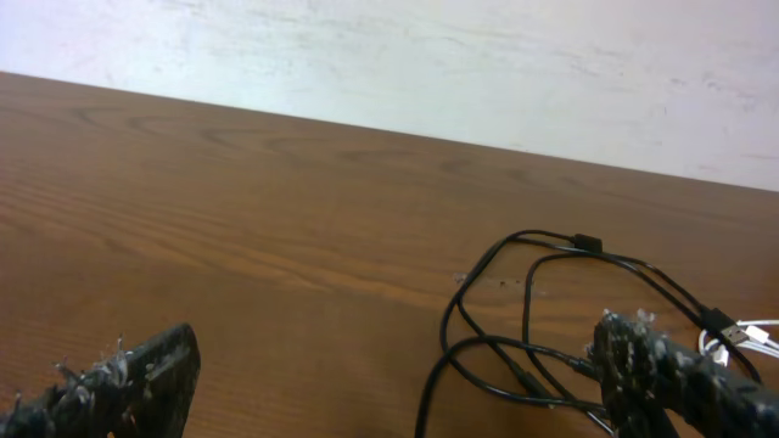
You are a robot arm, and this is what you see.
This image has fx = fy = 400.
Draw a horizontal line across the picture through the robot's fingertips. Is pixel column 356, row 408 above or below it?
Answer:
Below
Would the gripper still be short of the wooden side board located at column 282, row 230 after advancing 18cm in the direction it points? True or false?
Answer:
True
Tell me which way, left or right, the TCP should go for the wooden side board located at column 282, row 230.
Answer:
Left
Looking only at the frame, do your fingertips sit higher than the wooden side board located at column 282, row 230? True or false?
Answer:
False
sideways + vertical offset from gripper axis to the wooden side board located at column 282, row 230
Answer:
Left 10.0cm / down 9.6cm
